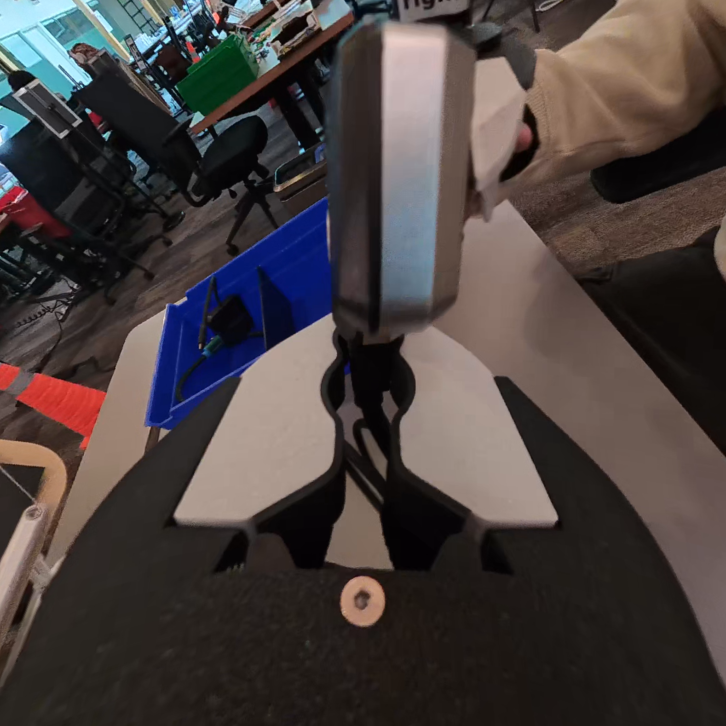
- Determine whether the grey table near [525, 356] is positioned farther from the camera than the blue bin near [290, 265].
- Nope
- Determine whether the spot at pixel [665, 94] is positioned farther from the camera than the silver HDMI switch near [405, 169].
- Yep
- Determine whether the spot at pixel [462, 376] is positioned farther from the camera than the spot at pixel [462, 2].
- Nope
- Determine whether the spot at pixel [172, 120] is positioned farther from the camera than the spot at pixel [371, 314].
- Yep
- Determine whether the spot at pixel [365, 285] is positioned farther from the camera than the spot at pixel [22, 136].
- Nope
